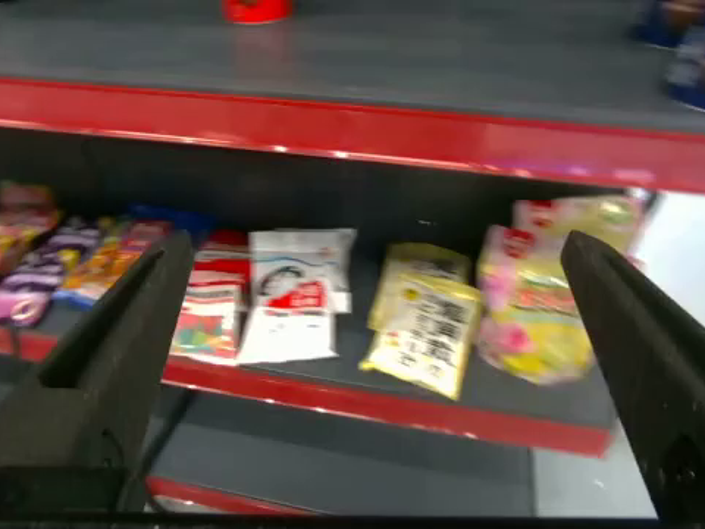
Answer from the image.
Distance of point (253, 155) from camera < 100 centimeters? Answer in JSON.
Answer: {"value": true}
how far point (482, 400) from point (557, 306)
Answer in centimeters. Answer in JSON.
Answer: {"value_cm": 16.3}
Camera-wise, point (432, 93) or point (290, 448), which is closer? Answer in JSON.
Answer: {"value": "point (432, 93)"}
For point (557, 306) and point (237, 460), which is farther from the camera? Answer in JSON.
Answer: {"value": "point (237, 460)"}
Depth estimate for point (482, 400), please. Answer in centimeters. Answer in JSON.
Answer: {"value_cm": 66.8}
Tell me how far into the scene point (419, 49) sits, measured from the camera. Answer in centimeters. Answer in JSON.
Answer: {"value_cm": 45.7}
